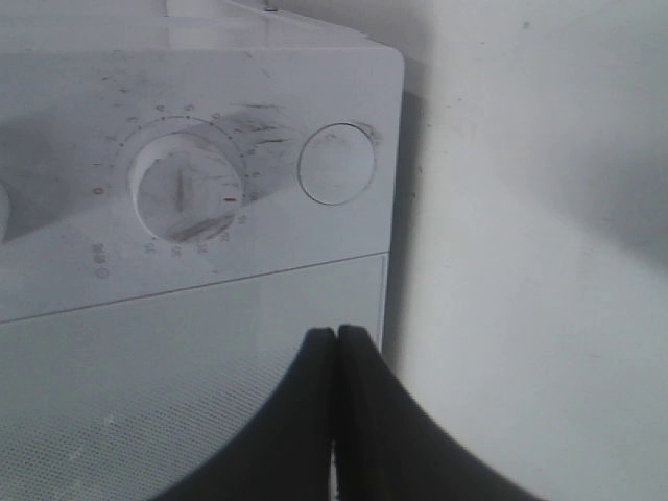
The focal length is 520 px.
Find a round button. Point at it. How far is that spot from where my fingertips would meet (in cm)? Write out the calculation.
Where the fingertips would meet: pixel (334, 365), depth ≈ 12.0 cm
Round button: pixel (336, 163), depth ≈ 21.5 cm
Forward = object depth - fingertip depth = 21.5 - 12.0 = 9.5 cm
Right of the fingertips ≈ 0.1 cm
Down from the fingertips ≈ -5.9 cm
Straight-line distance = sqrt(forward^2 + right^2 + down^2) = sqrt(9.5^2 + 0.1^2 + (-5.9)^2) = 11.2 cm
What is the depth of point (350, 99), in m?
0.21
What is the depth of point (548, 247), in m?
0.18
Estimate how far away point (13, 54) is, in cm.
15.8
